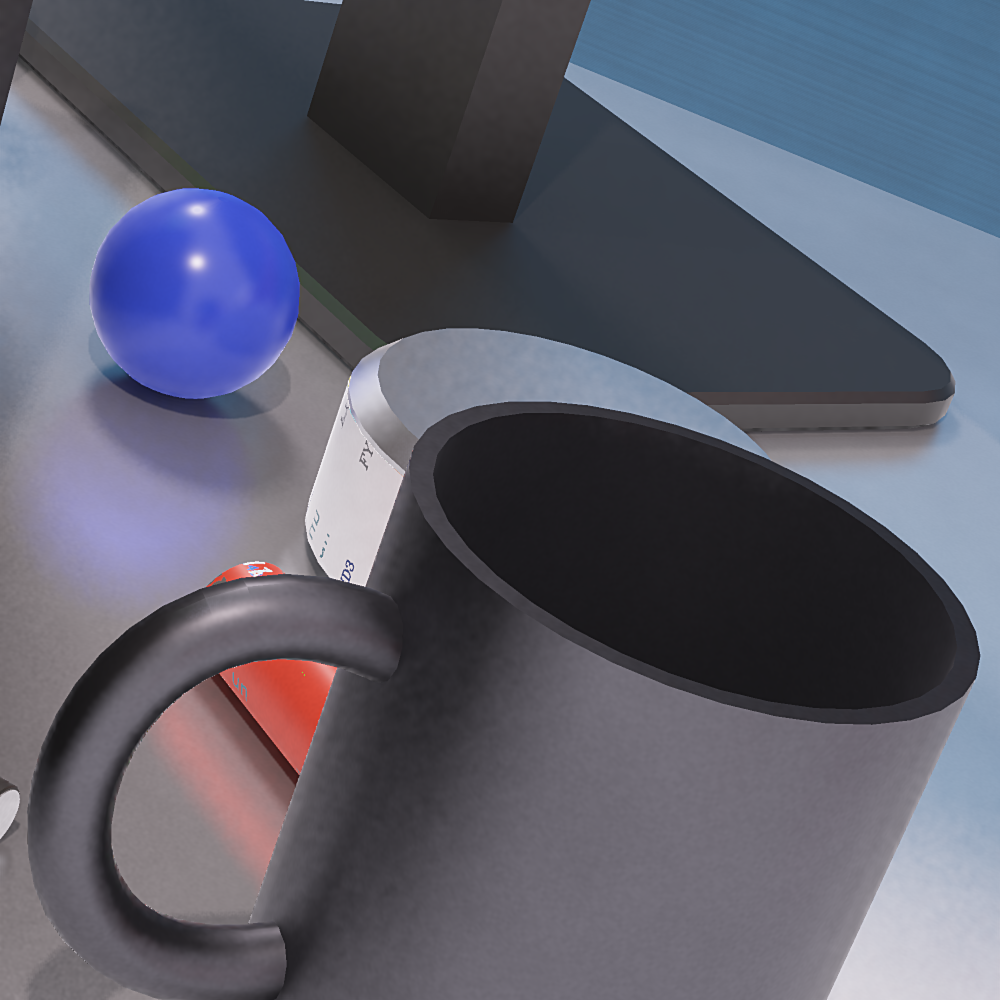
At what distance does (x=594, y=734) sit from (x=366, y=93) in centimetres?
36.8

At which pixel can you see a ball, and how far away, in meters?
[194,293], 0.506 meters

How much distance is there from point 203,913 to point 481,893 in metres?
0.081

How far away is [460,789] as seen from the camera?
31.5cm

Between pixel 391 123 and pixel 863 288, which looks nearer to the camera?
pixel 391 123

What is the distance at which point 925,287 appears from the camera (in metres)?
0.739

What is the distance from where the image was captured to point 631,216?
68.1cm

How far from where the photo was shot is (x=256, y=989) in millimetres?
340

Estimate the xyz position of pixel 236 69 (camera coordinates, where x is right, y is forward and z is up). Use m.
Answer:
(-0.065, 0.682, 0.106)

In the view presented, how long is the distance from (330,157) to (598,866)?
361 millimetres

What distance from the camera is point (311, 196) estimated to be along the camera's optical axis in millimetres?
621

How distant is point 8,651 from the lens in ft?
1.413

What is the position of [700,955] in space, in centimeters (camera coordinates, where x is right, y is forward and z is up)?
(2.3, 31.8, -5.2)

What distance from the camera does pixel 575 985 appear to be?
12.53 inches

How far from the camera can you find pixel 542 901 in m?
0.315

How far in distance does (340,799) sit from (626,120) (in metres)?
0.480

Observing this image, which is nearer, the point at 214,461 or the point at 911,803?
the point at 911,803
